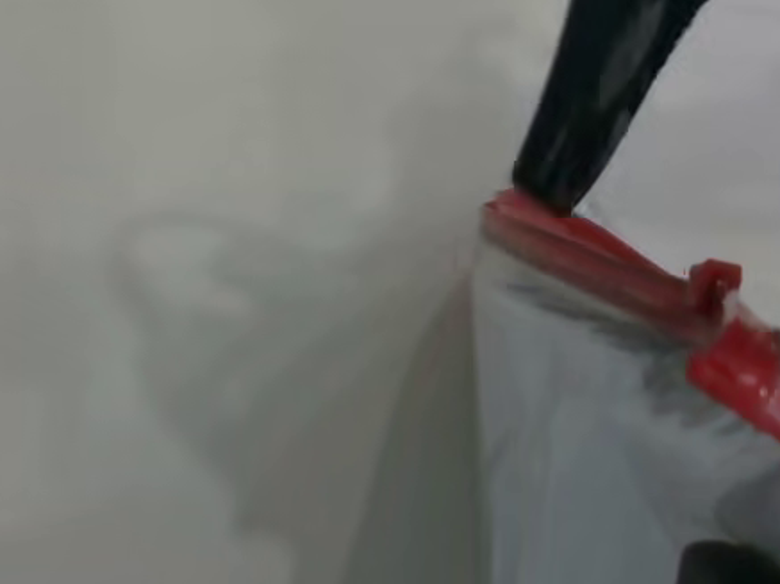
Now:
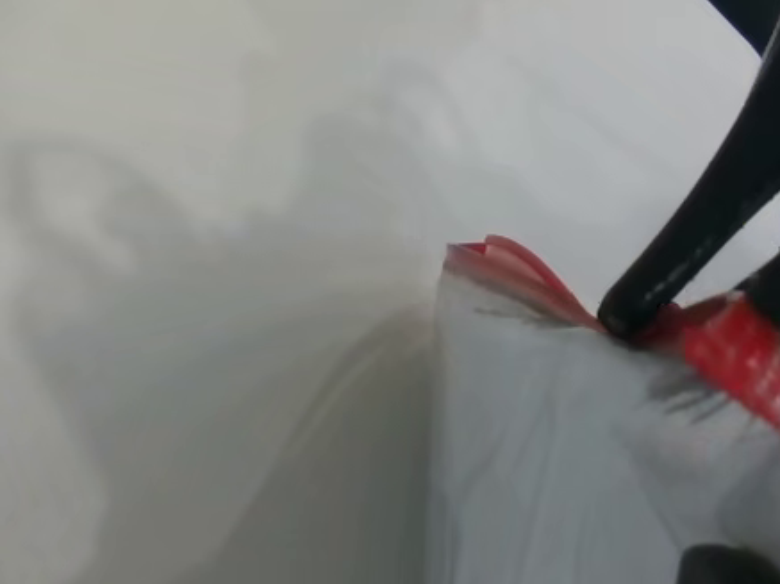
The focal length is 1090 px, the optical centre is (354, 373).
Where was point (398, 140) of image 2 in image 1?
[519, 99]
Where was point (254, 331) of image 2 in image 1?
[430, 337]
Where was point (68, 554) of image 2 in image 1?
out of view
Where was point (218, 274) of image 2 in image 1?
[380, 294]
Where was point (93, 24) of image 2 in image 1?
[200, 106]
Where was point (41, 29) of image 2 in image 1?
[156, 129]
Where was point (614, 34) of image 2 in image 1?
out of view
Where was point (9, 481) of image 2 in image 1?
[248, 548]
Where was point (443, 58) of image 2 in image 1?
[542, 0]
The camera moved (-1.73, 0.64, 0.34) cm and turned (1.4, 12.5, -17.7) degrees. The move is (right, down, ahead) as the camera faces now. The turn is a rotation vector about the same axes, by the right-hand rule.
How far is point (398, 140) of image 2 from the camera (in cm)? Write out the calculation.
Match in image 1: (519, 99)
Lens distortion: small
With the camera's turn undone = (519, 99) rotated by (-1.4, -12.5, 17.7) degrees = (353, 157)
Shift in x = 353 - 398 = -45 px
Pixels from centre = 353 - 354 = -1 px
Depth = (focal length * move right - pixels from centre * move ahead) / shift = (1090 * (-1.73) - (-1) * 0.34) / (-45) = (-1885.7 - (-0.34)) / (-45) = -1885.36 / (-45) = 41.9 cm
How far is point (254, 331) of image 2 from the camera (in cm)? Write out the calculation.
Match in image 1: (430, 337)
Lens distortion: small
With the camera's turn undone = (430, 337) rotated by (-1.4, -12.5, 17.7) degrees = (198, 351)
Shift in x = 198 - 254 = -56 px
Pixels from centre = 198 - 354 = -156 px
Depth = (focal length * move right - pixels from centre * move ahead) / shift = (1090 * (-1.73) - (-156) * 0.34) / (-56) = (-1885.7 - (-53.04)) / (-56) = -1832.66 / (-56) = 32.7 cm
